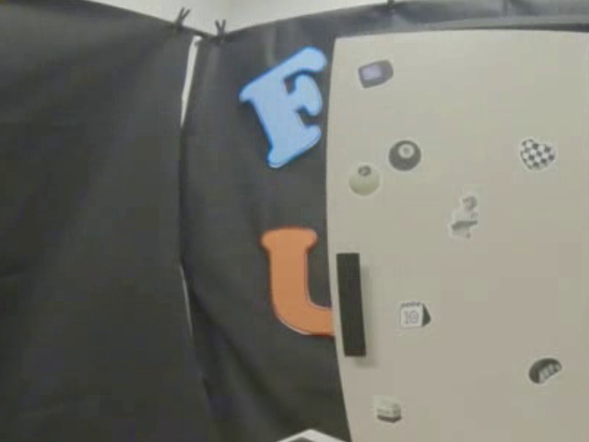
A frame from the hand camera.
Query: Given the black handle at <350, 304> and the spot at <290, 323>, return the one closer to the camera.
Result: black handle at <350, 304>
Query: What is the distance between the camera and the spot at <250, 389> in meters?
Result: 1.30
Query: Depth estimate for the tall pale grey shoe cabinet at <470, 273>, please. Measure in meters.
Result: 0.59
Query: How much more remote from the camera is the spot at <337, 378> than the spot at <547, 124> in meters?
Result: 0.63
